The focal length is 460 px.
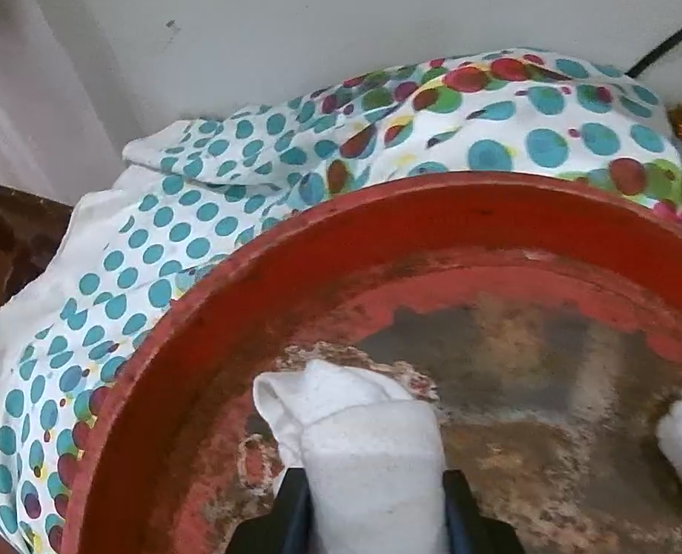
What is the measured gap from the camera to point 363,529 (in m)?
0.095

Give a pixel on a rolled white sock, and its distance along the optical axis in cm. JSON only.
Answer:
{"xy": [373, 500], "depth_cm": 9.9}

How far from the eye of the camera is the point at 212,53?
1.444 feet

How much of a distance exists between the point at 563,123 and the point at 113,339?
0.351 meters

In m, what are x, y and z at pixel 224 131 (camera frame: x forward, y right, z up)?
(0.461, -0.124, 0.158)

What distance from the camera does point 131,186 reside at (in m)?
0.470

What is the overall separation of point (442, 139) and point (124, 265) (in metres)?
0.330

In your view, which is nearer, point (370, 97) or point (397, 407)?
point (397, 407)

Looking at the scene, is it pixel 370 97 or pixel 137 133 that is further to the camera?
pixel 137 133

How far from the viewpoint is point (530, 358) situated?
17.4cm

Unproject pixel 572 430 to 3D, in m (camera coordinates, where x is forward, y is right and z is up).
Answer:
(0.155, 0.091, -0.058)

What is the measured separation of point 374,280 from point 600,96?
0.615 ft

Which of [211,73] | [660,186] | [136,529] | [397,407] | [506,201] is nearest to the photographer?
[397,407]

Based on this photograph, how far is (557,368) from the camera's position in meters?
0.170

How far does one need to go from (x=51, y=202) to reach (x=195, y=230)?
35.45 inches

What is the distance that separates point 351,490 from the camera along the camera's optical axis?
99 mm

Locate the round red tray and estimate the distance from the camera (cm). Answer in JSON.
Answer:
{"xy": [454, 204], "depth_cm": 18.6}

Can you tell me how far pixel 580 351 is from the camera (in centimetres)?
17.3

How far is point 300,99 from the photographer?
0.423 meters
